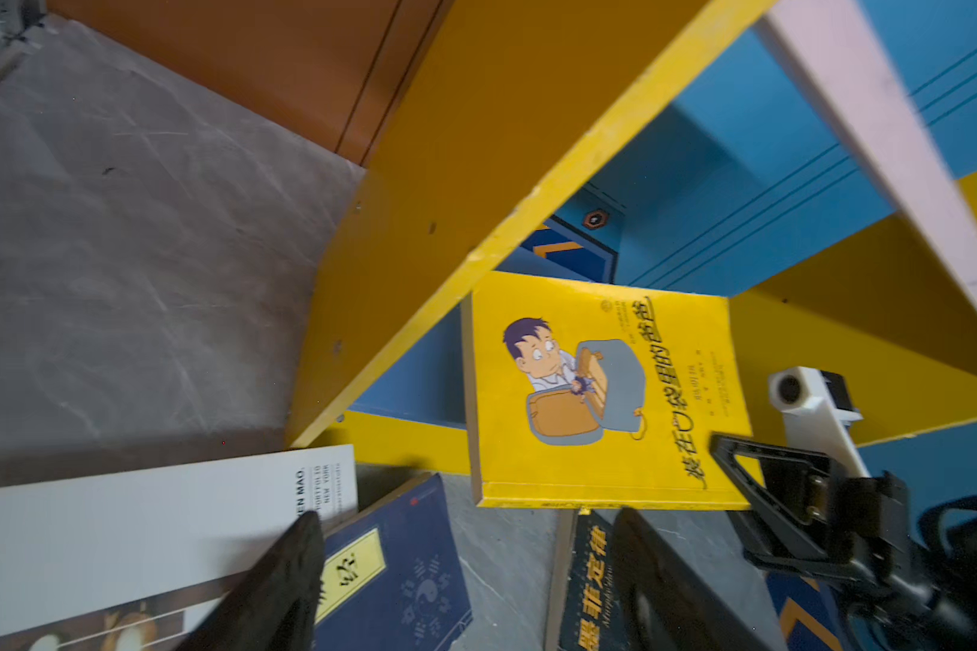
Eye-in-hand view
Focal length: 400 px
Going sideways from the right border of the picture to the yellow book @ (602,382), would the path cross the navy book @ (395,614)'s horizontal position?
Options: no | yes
no
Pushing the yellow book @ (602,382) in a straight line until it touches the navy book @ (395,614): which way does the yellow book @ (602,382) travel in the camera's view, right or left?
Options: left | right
left
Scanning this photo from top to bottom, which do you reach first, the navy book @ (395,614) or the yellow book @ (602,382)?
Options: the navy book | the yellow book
the yellow book
